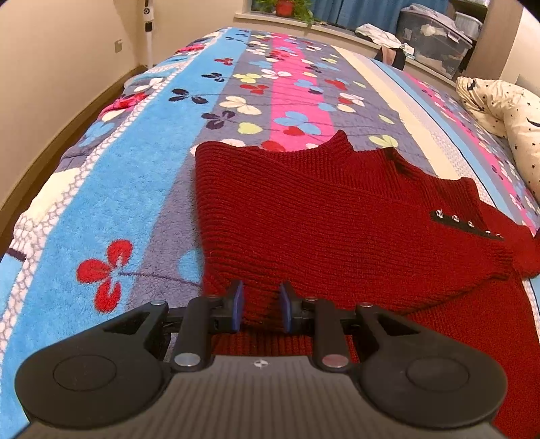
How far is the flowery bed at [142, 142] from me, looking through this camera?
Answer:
Approx. 28.7 cm.
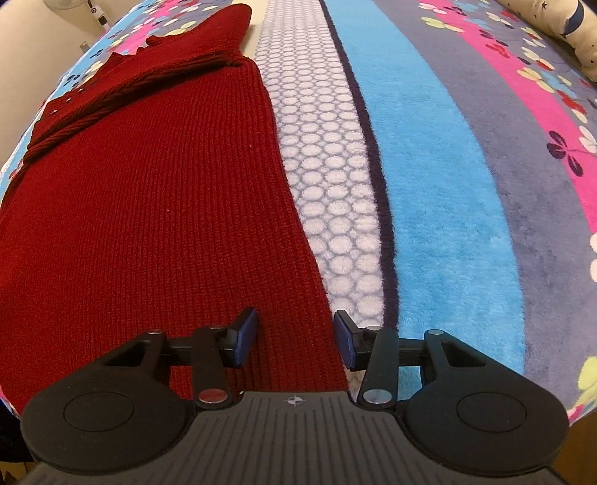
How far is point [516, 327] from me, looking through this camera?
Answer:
Approx. 14.5 cm.
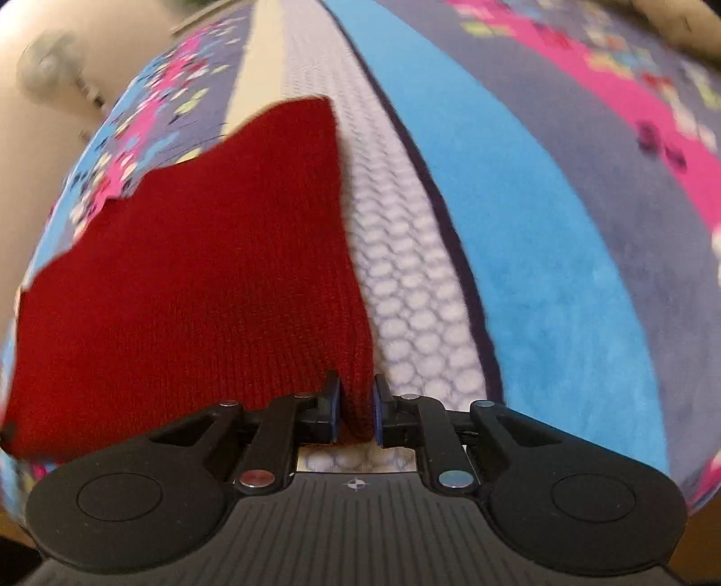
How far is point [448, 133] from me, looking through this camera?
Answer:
Approx. 25.7 cm.
